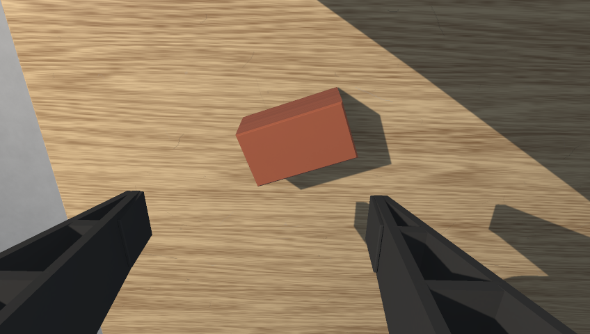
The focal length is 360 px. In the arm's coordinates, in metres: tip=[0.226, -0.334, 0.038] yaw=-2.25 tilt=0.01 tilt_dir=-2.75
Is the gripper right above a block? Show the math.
Block: at (296, 137)
Where the gripper would land: (272, 132)
Gap right in the picture ≈ 0.013 m
Gap up in the picture ≈ -0.003 m
Picture right, in the arm's axes = (cos(yaw), sin(yaw)) = (cos(-2.25), sin(-2.25)) = (-0.628, -0.778)
Picture up, in the arm's axes = (-sin(yaw), cos(yaw)) = (0.778, -0.628)
Move = gap right * picture right + gap up * picture up = 0.013 * (-0.628, -0.778) + (-0.003) * (0.778, -0.628) = (-0.010, -0.008) m
New position = tip + move = (0.226, -0.334) + (-0.010, -0.008) = (0.216, -0.342) m
Distance to move = sqrt((-0.010)^2 + (-0.008)^2) = 0.013 m
Lined up (within 0.02 m)? 0.013 < 0.02, so yes
